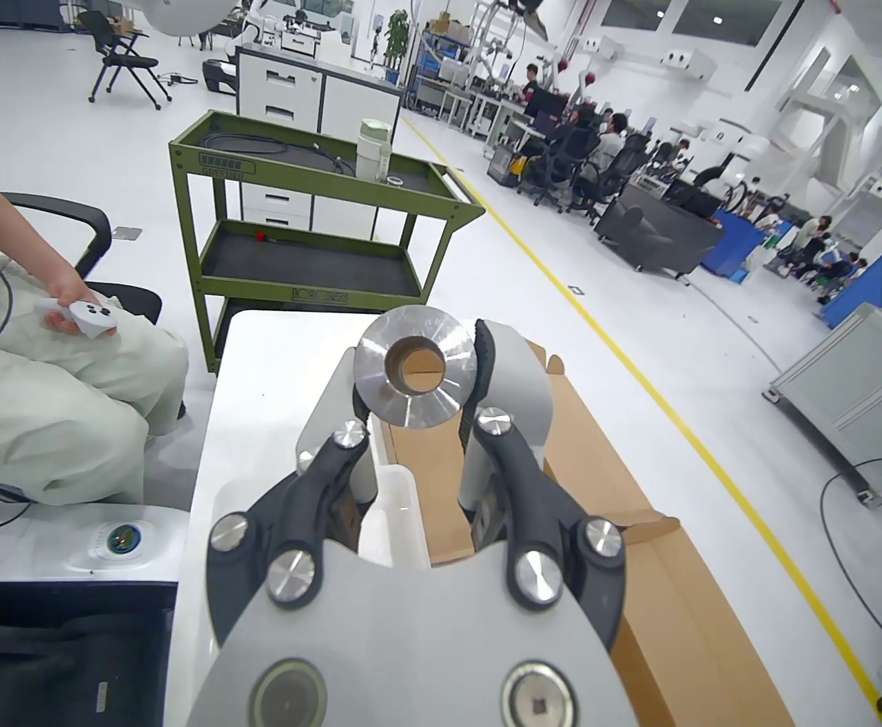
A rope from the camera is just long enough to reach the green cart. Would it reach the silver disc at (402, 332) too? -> yes
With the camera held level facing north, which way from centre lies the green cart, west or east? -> west
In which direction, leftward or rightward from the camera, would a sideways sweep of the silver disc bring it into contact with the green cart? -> leftward
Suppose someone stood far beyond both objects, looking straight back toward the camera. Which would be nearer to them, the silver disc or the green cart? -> the green cart
